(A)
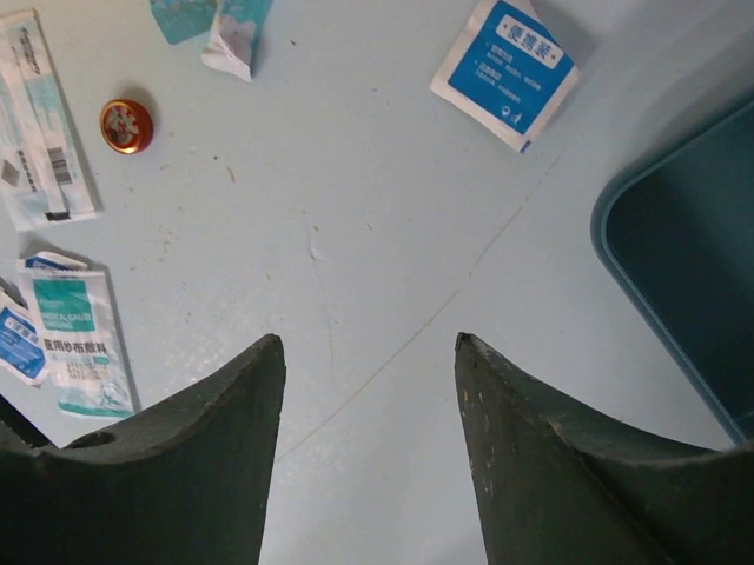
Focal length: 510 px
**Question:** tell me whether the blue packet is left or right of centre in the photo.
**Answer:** right

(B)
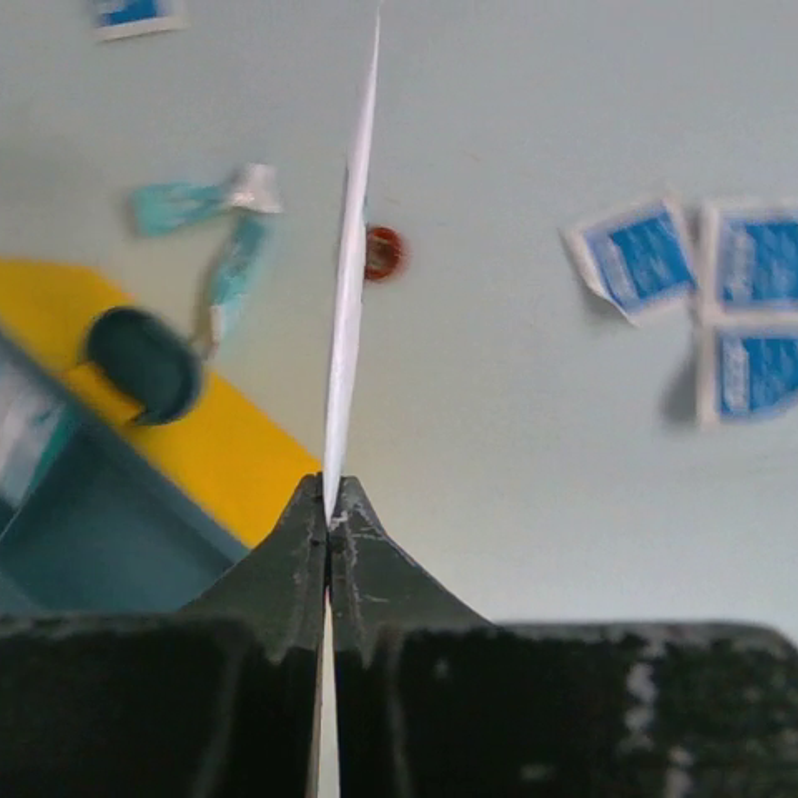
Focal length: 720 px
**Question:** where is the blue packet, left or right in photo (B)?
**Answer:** right

